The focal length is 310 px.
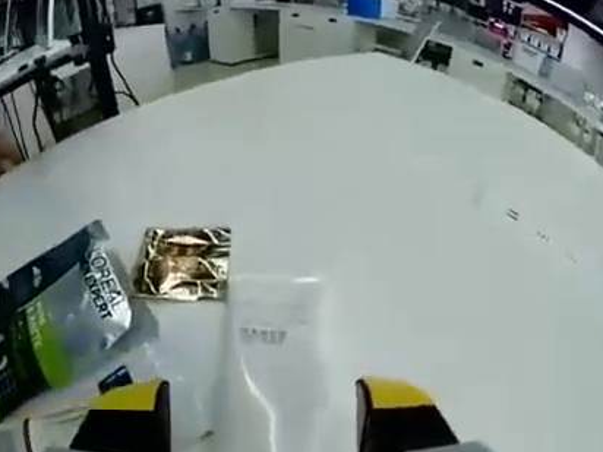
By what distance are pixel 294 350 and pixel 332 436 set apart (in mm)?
51

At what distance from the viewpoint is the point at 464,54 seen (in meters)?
1.598

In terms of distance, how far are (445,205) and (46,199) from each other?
390mm

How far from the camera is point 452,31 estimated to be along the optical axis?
306.0cm

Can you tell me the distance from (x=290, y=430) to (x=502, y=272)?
197 millimetres

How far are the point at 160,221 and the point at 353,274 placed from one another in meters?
0.148

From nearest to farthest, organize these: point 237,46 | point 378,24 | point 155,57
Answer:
point 155,57 < point 378,24 < point 237,46

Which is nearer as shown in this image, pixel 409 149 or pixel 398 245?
pixel 398 245

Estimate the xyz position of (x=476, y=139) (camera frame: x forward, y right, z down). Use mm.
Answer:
(394, 262, -130)

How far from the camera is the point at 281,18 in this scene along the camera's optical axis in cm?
233.2

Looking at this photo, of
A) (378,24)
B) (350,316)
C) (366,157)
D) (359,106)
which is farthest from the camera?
(378,24)

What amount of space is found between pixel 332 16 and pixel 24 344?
2.663 meters

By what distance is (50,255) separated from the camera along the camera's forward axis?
17.8 cm

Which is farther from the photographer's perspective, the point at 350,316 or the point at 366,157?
the point at 366,157

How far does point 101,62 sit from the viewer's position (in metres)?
0.416

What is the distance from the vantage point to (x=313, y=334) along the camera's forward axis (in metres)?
0.164

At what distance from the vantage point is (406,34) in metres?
1.941

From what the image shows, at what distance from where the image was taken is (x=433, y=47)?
1916 millimetres

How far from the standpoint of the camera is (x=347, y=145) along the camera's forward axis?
1.065 feet

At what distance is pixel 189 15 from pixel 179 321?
4217 millimetres

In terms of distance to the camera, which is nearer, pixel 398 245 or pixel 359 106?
pixel 398 245

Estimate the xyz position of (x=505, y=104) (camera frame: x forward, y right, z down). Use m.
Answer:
(0.625, 0.536, -0.317)

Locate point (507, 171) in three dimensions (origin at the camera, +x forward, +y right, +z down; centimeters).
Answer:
(33.5, 27.2, -7.4)
